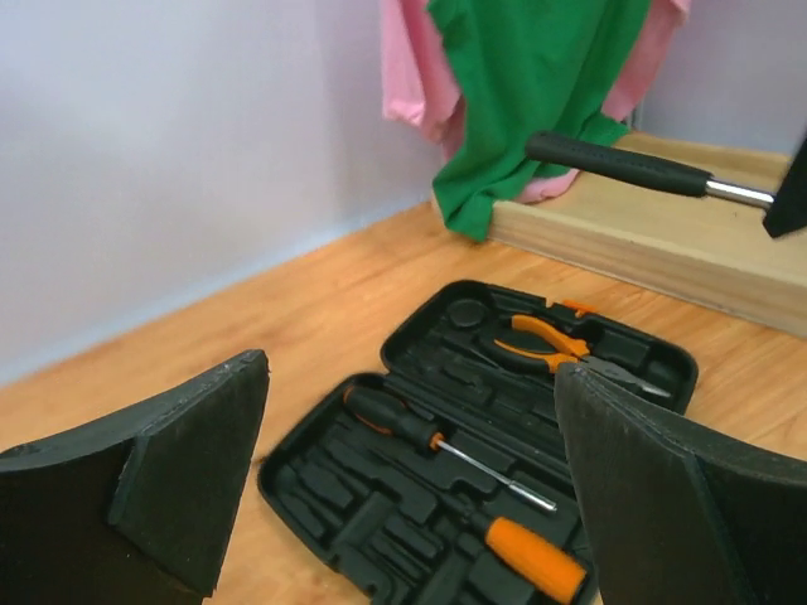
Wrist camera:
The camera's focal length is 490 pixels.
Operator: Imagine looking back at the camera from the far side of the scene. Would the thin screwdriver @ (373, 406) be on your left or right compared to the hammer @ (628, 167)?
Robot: Right
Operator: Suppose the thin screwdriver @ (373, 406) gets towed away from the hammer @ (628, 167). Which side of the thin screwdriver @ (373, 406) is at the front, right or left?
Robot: Left
